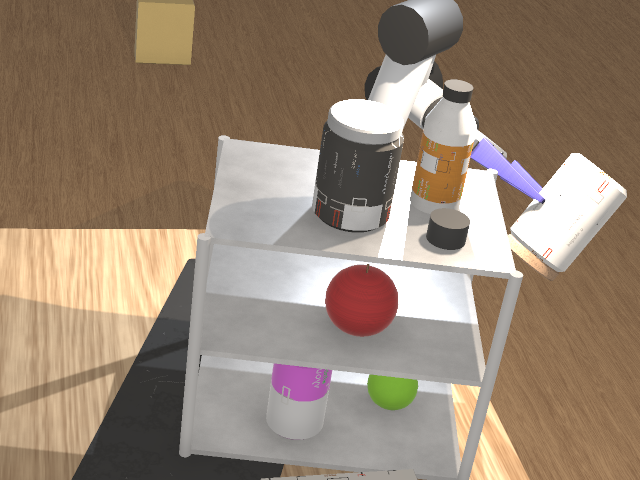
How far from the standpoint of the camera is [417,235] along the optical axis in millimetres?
1183

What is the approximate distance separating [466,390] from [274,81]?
2.451 metres

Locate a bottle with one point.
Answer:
[445, 150]

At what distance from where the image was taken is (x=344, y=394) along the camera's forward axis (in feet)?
4.555

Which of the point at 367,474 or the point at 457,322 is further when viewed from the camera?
the point at 457,322

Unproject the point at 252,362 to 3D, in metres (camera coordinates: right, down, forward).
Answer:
(-0.084, 0.153, 1.419)

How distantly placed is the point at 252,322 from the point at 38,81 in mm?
2481

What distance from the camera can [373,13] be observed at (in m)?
4.433

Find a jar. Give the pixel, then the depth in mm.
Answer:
(358,165), 1124 mm

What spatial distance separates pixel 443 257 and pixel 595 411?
1.456 meters

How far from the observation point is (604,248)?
10.159 feet

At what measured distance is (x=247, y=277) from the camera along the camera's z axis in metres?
1.327

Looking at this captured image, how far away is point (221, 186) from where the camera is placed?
3.994ft

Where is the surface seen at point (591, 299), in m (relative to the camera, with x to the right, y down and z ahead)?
(0.683, 0.150, 2.868)

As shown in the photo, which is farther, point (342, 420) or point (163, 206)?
point (163, 206)

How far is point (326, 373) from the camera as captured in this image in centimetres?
126.4

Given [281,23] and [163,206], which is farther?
[281,23]

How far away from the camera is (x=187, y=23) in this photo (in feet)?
12.140

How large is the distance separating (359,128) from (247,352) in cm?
27.2
